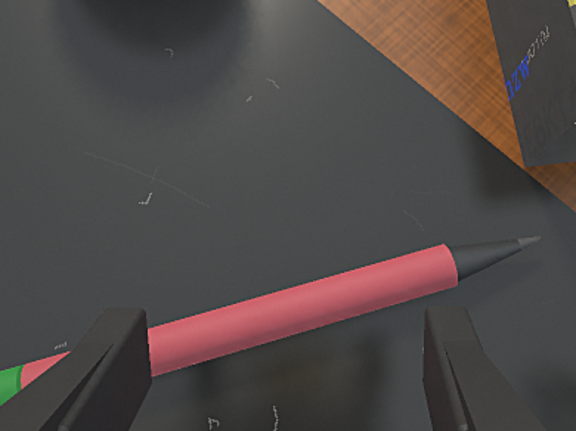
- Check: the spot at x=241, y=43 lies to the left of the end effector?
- yes
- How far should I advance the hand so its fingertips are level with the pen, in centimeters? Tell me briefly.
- The pen: 3.6 cm.
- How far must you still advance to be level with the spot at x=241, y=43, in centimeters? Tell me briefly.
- Still 8.6 cm.
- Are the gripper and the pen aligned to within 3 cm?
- yes
